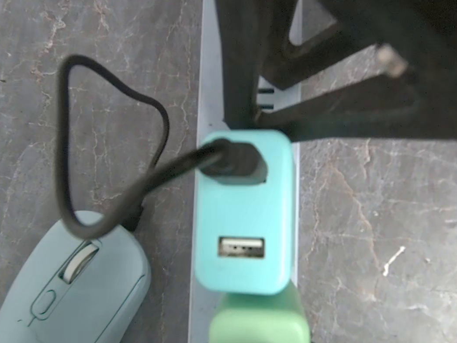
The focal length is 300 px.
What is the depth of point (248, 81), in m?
0.08
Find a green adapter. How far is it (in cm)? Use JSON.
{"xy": [257, 325], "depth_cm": 7.2}
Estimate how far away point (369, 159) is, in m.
0.14
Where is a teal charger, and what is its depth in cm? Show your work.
Pixel: (244, 215)
Endpoints: (194, 209), (293, 213)
Size in pixels = √((293 - 194)² + (213 - 209)²) = 99 px
Actual size ≈ 2.6 cm
Depth = focal length × actual size / size in pixels = 300 × 2.6 / 99 = 7.9 cm
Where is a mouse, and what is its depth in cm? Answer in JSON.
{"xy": [67, 315], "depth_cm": 13.1}
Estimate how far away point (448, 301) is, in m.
0.13
